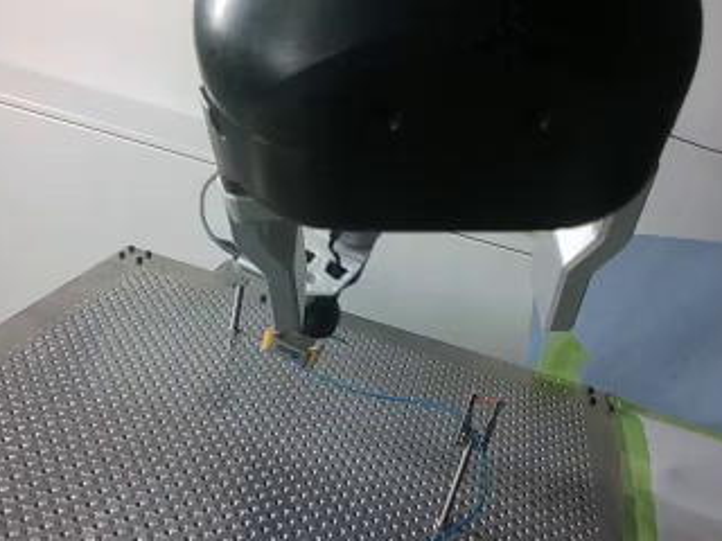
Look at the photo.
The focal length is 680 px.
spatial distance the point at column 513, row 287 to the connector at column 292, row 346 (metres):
0.843
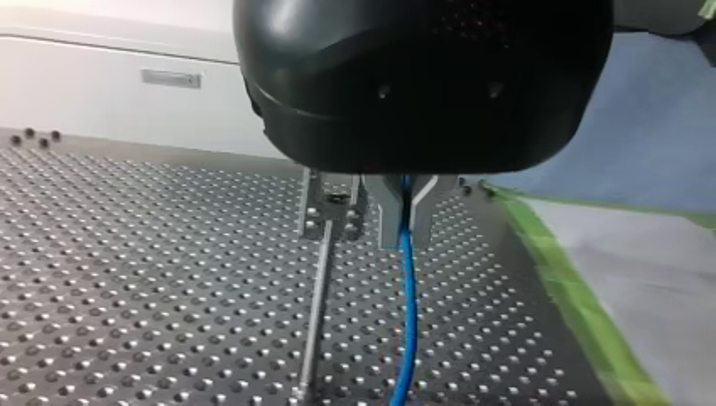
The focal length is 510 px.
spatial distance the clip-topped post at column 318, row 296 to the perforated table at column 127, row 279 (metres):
0.181
